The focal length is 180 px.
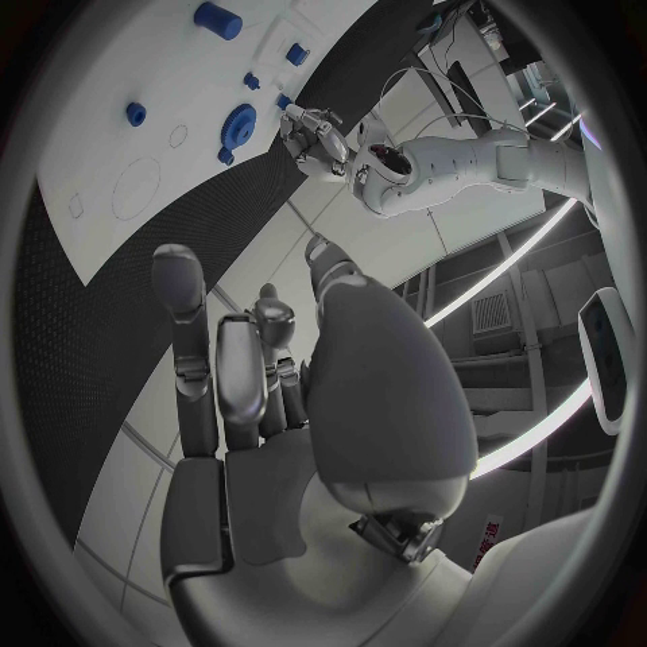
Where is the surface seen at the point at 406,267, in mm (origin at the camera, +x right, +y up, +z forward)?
(852, 439, 1626)

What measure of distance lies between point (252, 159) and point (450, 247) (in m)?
1.750

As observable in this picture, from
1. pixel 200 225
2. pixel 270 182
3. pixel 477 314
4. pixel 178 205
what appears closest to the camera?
pixel 178 205

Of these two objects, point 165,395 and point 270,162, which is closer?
point 270,162

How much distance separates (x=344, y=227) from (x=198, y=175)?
5.364 feet

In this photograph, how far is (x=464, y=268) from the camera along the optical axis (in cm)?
339.9

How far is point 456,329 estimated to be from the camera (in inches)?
99.96

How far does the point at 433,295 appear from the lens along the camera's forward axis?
3.377 metres

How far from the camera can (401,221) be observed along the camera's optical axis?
144.6cm

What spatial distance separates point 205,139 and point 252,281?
1.284m

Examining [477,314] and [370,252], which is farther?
[477,314]

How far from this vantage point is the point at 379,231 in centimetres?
156.7

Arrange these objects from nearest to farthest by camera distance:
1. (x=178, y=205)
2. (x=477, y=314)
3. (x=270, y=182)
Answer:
(x=178, y=205)
(x=270, y=182)
(x=477, y=314)

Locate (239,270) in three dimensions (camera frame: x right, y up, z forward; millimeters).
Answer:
(-604, 327, 1289)

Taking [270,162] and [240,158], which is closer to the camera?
[240,158]

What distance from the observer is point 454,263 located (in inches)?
147.12

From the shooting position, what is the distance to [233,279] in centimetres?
129.0

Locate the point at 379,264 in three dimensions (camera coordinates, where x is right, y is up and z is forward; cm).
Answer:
(59.9, 46.7, 170.9)

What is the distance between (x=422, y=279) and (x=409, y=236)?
2.663 m

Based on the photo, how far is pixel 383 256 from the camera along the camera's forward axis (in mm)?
1661

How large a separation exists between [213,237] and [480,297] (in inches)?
134.99

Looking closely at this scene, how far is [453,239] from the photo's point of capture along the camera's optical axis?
1.330 metres
